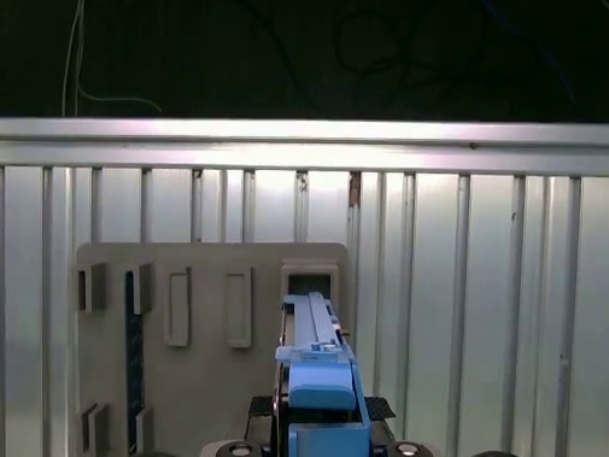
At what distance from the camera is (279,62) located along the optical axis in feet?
3.891

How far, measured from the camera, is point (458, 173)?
35.7cm

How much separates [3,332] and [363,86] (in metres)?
0.993

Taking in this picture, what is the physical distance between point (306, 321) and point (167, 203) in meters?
0.202

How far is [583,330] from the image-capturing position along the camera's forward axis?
0.356 m

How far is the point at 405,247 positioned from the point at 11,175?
1.025 ft

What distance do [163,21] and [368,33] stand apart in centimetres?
51.6

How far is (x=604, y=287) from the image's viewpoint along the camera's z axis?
35.5 centimetres

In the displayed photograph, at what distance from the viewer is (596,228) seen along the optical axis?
1.162 feet

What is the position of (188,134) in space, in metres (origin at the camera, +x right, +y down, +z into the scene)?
(-0.088, -0.071, 0.359)

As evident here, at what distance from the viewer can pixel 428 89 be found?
3.840 ft

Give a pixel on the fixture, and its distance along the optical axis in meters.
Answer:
(209, 338), 0.355 meters

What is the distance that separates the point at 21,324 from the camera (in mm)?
370

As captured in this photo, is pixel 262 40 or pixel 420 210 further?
pixel 262 40

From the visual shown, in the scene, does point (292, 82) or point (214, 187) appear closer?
point (214, 187)

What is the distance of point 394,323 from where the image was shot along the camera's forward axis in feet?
1.186

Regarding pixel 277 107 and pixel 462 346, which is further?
pixel 277 107

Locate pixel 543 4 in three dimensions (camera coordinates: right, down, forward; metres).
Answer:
(0.565, -0.531, 1.151)
